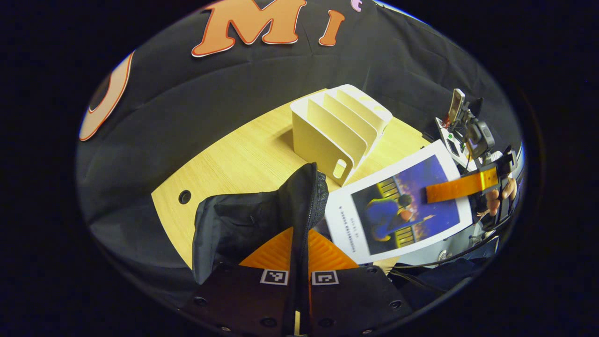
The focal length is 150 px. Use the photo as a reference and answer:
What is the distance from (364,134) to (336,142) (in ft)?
0.33

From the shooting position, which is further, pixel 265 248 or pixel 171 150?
pixel 171 150

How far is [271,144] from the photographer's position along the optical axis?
540 millimetres

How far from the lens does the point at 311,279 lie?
63 millimetres

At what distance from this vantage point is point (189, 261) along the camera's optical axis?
27.7 centimetres

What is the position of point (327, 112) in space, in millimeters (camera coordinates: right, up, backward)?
(80, 194, -394)

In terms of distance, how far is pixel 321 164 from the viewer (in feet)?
1.45

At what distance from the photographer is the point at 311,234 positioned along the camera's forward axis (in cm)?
12.5

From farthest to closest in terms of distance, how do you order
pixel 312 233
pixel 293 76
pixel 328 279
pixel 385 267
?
pixel 293 76 → pixel 385 267 → pixel 312 233 → pixel 328 279

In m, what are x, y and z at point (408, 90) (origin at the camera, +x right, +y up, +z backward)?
(0.772, 0.656, -0.691)

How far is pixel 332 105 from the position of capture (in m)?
0.45

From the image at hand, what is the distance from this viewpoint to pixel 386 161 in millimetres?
513

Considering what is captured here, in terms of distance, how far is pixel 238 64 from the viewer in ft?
1.04

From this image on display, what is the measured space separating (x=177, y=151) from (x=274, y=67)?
1.626 feet

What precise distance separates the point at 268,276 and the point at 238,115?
0.60 metres

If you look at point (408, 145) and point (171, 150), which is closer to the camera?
point (171, 150)

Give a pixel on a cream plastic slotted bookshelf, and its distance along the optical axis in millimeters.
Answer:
[339,128], 404 millimeters

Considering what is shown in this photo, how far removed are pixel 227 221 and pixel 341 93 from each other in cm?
60.4
